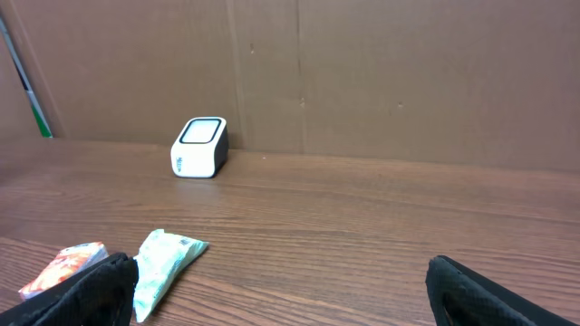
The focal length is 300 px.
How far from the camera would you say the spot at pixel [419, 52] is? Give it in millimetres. That's 515 millimetres.
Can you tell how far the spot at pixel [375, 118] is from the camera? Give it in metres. The depth is 0.586 metres.
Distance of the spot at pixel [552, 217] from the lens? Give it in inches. Roughly 16.1 inches from the viewpoint.
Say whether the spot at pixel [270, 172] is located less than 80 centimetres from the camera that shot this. Yes.
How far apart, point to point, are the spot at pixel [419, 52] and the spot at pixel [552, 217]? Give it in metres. Best guess: 0.323 metres.
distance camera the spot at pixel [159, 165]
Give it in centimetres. 64.7 centimetres or so.
